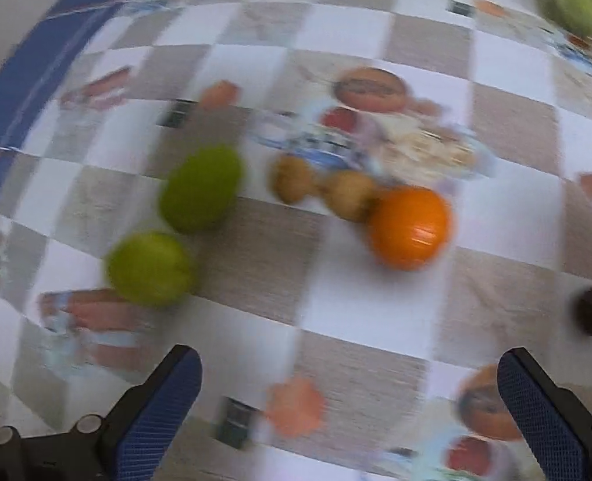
Q1. Which of these is closer to the viewer: pixel column 147, row 0 or pixel column 210, row 467?
A1. pixel column 210, row 467

Q2. How far is pixel column 124, row 17 from where the picture was taken?
A2. 31.0 centimeters

Q3. What depth does the camera see pixel column 531, row 124 at?
A3. 18.7 centimeters

